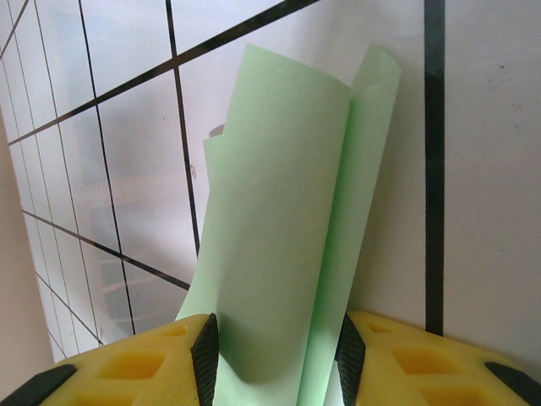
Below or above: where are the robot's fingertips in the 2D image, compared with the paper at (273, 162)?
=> below
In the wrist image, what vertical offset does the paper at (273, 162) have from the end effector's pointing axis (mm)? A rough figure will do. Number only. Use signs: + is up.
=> 46
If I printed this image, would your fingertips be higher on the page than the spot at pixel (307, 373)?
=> yes
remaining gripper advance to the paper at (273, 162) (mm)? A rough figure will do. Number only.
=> 10
